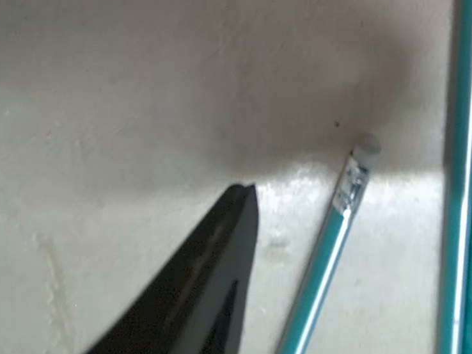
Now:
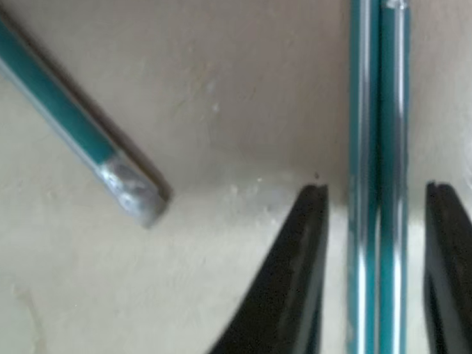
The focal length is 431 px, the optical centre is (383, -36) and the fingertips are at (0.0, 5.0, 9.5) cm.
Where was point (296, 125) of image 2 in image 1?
[320, 76]
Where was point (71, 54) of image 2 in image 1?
[106, 8]
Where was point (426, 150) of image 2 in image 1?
[436, 101]
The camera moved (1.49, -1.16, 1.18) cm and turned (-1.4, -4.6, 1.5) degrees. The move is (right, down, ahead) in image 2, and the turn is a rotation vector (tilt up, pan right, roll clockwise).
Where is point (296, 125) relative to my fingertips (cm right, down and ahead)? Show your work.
In image 1: (320, 76)
Lens distortion: small
With the camera's turn undone = (320, 76) rotated by (1.4, 4.6, -1.5) degrees = (358, 65)
Shift in x = 358 − 296 = 62 px
Pixels from centre = 358 − 383 = -25 px
Depth = (focal length × move right − pixels from centre × move ahead) ÷ shift = (431 × 1.49 − (-25) × 1.18) ÷ 62 = (642.19 − (-29.5)) ÷ 62 = 671.69 ÷ 62 = 10.8 cm
Right of the camera ≈ -2.2 cm
Down from the camera ≈ 3.8 cm
From the fingertips = (right, down, depth) − fingertips = (-2.2, 3.8, 10.8) − (0.0, 5.0, 9.5) = (-2.2, -1.2, 1.3) cm
Between the fingers? no
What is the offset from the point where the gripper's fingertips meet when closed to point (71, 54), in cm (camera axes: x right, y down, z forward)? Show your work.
In image 1: (106, 8)
Lens distortion: small
With the camera's turn undone = (106, 8) rotated by (1.4, 4.6, -1.5) degrees = (154, 2)
Shift in x = 154 − 71 = 83 px
Pixels from centre = 154 − 383 = -229 px
Depth = (focal length × move right − pixels from centre × move ahead) ÷ shift = (431 × 1.49 − (-229) × 1.18) ÷ 83 = (642.19 − (-270.22)) ÷ 83 = 912.41 ÷ 83 = 11.0 cm
Right of the camera = (x − centre x) × depth ÷ focal length = (71 − 383) × 11.0 ÷ 431 = -8.0 cm
Down from the camera = (y − centre y) × depth ÷ focal length = (54 − (-36)) × 11.0 ÷ 431 = 2.3 cm
From the fingertips = (right, down, depth) − fingertips = (-8.0, 2.3, 11.0) − (0.0, 5.0, 9.5) = (-8.0, -2.7, 1.5) cm
Between the fingers? no
